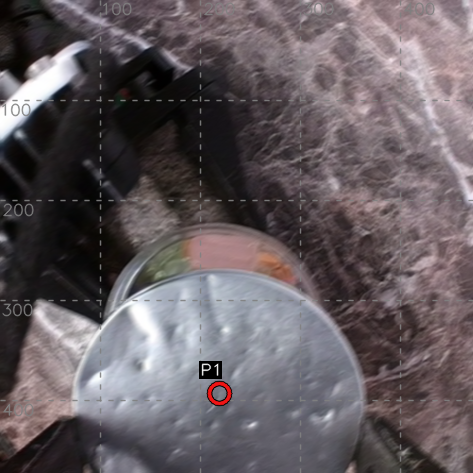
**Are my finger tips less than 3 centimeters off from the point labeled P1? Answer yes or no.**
yes

